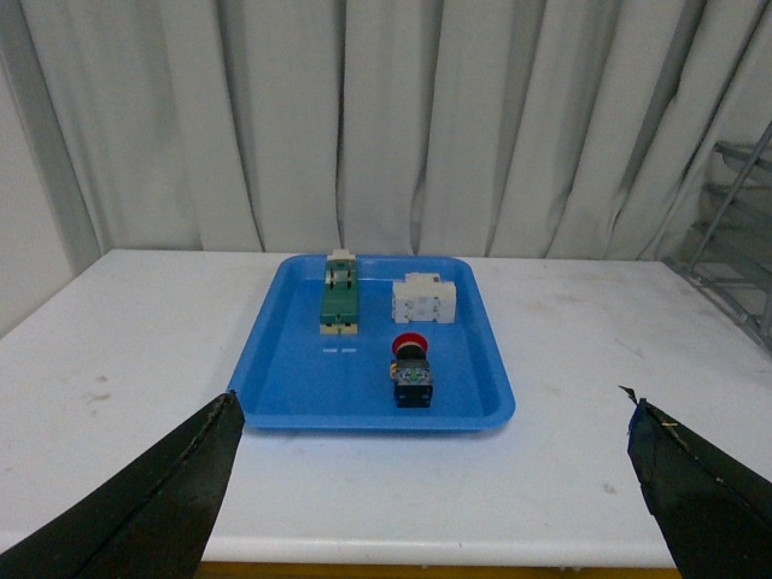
Aligning the TCP with the blue tray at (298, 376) requires a shift to the left.
Along the gripper's pointing direction, the blue tray lies ahead of the fingertips by 315 millimeters.
